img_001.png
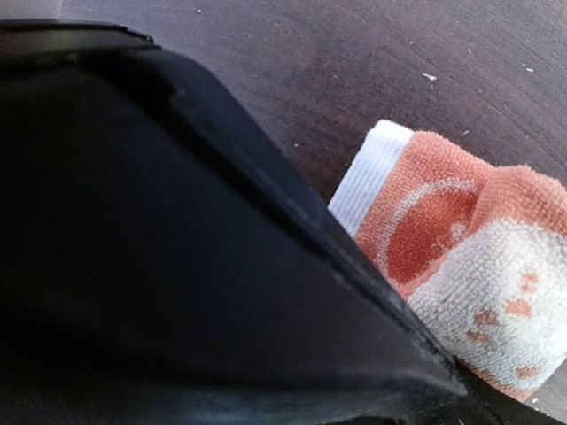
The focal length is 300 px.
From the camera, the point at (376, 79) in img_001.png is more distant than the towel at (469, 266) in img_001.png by 2 in.
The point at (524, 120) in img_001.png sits 4 in from the camera.
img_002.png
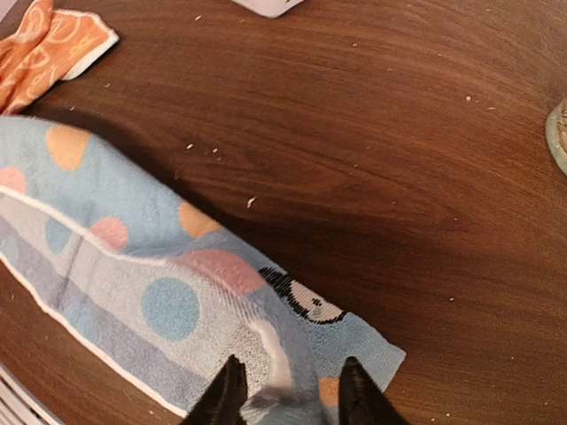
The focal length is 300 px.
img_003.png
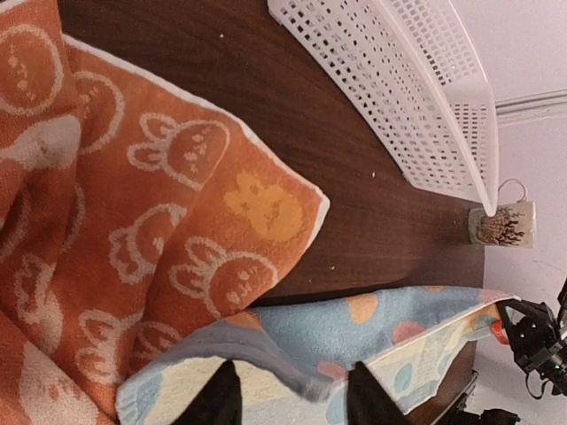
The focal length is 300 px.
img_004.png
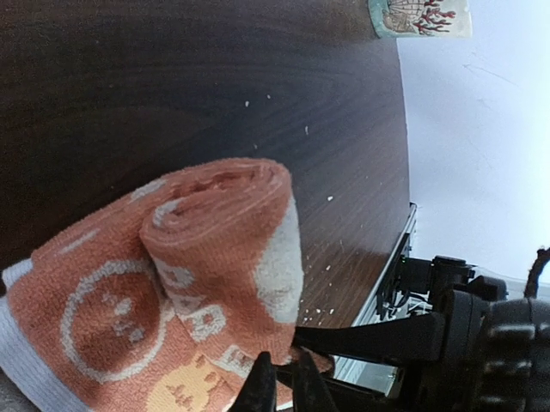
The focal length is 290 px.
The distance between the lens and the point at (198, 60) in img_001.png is 6 in.
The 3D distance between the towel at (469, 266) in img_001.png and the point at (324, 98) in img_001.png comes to 4 in.
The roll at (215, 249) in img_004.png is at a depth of 3 in.
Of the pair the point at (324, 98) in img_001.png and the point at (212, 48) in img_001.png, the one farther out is the point at (212, 48) in img_001.png.
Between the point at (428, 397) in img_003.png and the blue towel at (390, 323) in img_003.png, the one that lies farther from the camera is the point at (428, 397) in img_003.png.
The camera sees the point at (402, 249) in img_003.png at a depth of 13 in.
